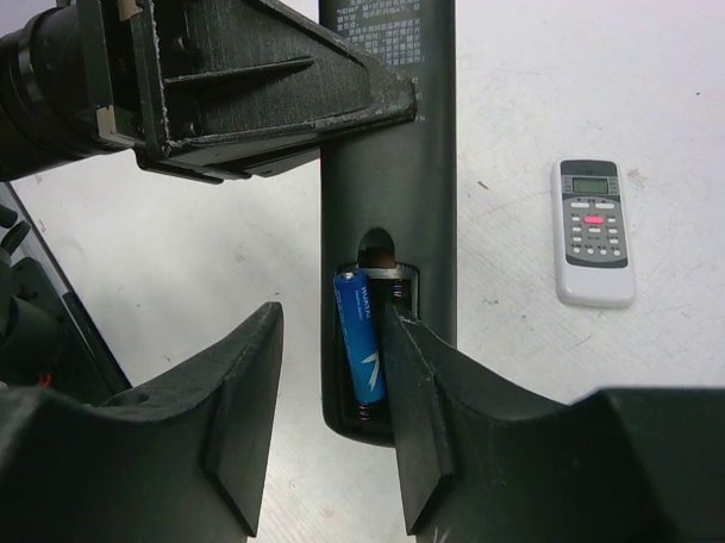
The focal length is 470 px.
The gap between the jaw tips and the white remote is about 28.9 cm.
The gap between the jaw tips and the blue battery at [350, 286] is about 1.1 cm.
